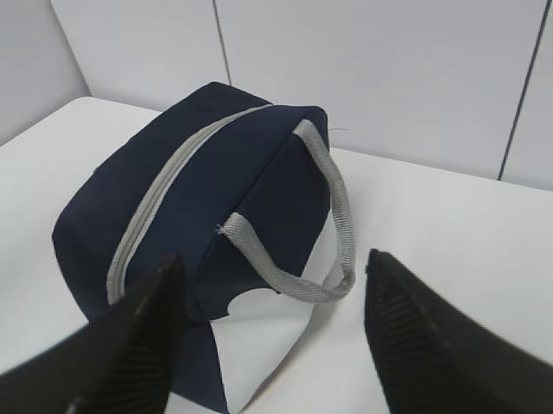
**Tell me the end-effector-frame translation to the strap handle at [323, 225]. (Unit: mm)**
Right by 44 mm, down by 98 mm and forward by 208 mm.

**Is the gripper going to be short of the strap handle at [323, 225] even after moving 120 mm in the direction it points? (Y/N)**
Y.

